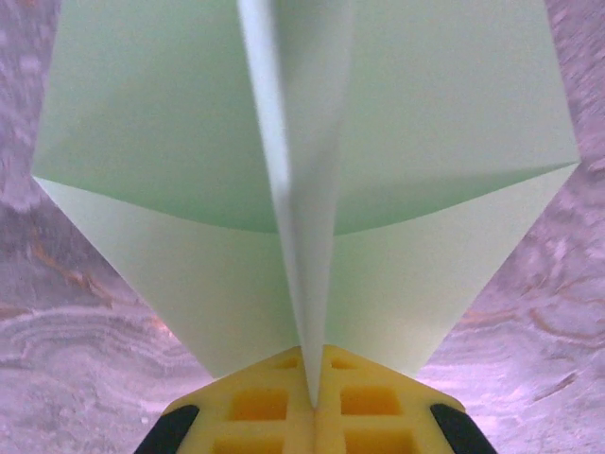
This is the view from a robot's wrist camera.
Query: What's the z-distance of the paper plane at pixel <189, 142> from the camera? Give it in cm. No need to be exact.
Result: 6 centimetres
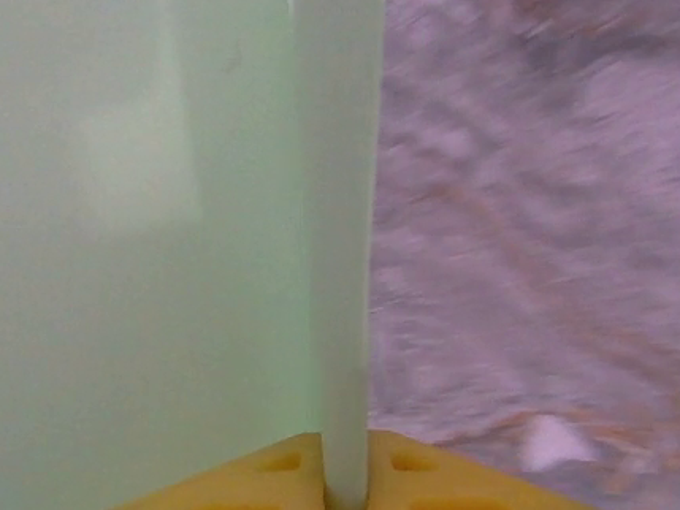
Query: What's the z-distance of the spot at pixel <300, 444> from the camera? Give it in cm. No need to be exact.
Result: 8 centimetres
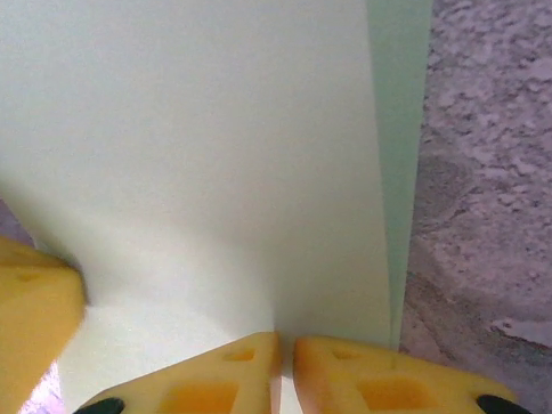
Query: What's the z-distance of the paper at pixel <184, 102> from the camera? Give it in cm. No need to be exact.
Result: 8 centimetres
